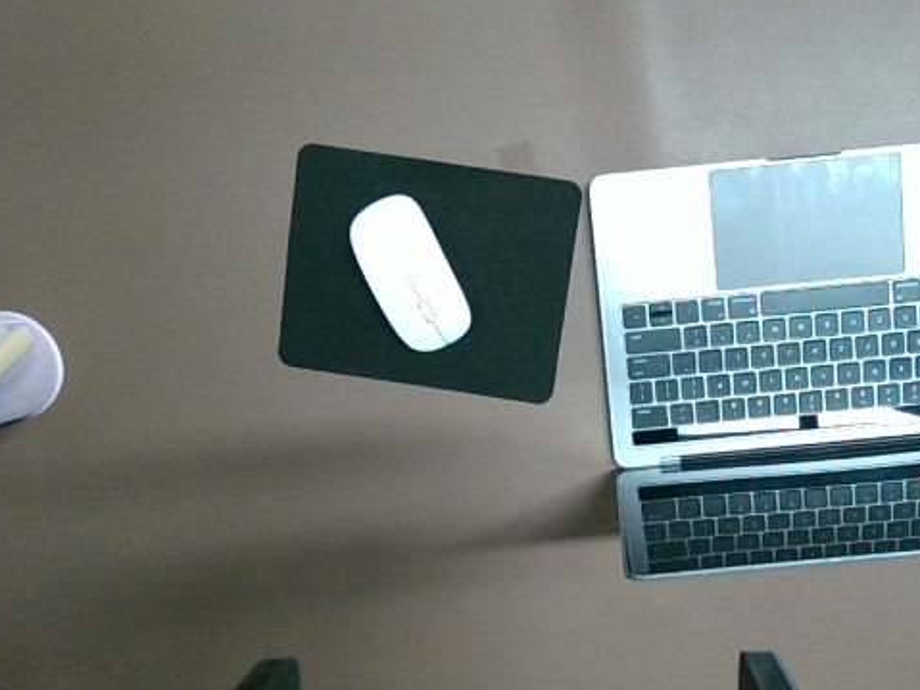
Suppose the robot is aiming for the laptop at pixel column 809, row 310 but is positioned above the mouse by mistake. To fix this, should it move right or left? Right
For the laptop to have a larger x coordinate than the mouse, which way must the x-axis increase across the image: right or left? Right
